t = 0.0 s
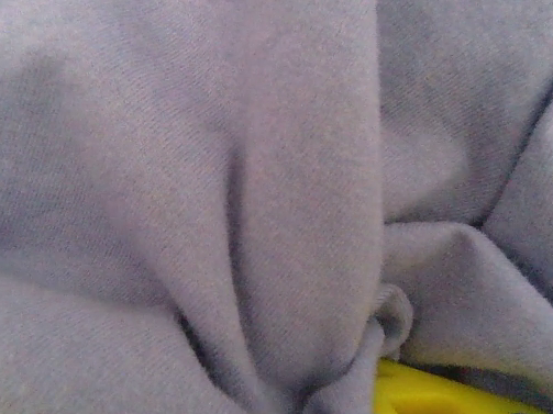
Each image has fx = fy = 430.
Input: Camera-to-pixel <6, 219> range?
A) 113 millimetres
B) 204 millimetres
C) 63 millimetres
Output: C
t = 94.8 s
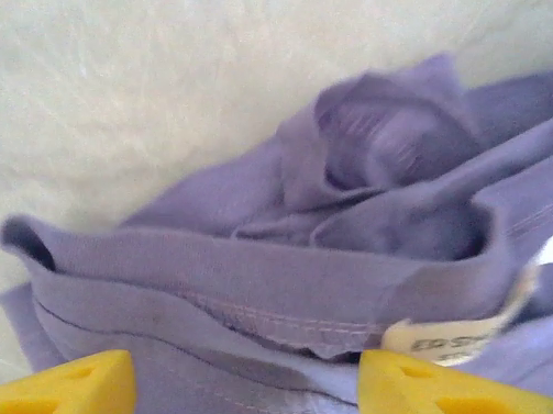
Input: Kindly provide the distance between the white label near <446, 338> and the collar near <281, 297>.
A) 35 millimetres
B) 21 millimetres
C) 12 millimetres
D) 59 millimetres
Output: A
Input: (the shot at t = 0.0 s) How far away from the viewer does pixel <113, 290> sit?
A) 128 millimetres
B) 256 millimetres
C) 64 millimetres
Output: C
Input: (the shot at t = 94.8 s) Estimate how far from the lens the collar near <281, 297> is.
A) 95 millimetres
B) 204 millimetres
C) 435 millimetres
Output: A
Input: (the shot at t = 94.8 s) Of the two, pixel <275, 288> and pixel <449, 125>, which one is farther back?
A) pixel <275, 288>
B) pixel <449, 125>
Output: B
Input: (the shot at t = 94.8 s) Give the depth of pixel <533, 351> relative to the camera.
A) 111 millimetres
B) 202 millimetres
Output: A
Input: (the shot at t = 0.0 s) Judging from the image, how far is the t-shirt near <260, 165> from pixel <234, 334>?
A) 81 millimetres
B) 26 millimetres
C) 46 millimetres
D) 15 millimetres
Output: B
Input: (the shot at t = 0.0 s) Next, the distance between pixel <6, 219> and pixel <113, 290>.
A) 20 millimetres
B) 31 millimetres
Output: A
